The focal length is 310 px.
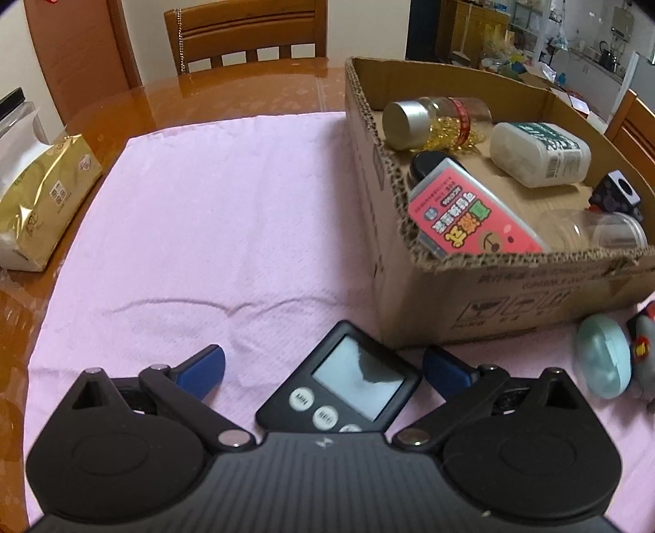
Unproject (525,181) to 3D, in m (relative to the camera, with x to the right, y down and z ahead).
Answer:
(0.163, -0.076, 0.200)

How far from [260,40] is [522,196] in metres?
0.69

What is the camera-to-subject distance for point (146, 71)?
1472 mm

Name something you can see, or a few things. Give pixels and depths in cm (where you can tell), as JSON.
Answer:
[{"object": "pink cloth", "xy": [205, 197], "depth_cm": 22.1}, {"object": "black digital timer", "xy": [340, 383], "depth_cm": 13.8}, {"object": "gold packet", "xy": [45, 197]}]

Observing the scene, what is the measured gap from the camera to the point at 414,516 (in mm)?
38

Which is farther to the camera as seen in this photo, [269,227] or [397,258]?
[269,227]

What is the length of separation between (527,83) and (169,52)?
3.19m

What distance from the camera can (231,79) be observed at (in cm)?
37.9

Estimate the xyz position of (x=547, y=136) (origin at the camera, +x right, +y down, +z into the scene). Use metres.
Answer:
(0.186, -0.116, 0.183)

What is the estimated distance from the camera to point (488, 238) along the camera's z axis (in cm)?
15.5

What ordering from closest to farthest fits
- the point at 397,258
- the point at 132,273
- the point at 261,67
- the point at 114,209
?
1. the point at 397,258
2. the point at 132,273
3. the point at 114,209
4. the point at 261,67

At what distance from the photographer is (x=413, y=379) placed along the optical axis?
0.14 m

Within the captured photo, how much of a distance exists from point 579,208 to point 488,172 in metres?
0.10

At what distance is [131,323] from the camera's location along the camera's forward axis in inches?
6.32

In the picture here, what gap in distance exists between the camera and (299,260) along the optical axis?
186mm

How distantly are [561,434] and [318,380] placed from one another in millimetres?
109

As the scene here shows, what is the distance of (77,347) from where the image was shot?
0.15 m

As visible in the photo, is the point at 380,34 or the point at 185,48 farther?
the point at 380,34
